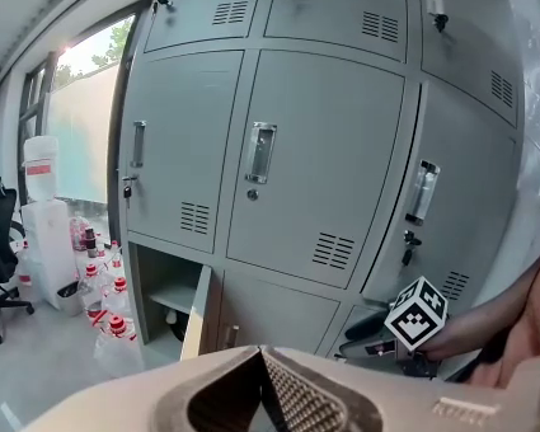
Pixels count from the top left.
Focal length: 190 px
Which is closer: point (89,329), point (170,109)?
point (170,109)
Which is closer: point (159,172), point (257,94)?
point (257,94)
Which is closer: point (313,206), point (135,259)?
point (313,206)
Is the gap between the camera and point (229,198) smaller than 70cm? Write 1 for yes and 0 for no.
1
distance from point (313,206) to point (89,329)?
166.8cm
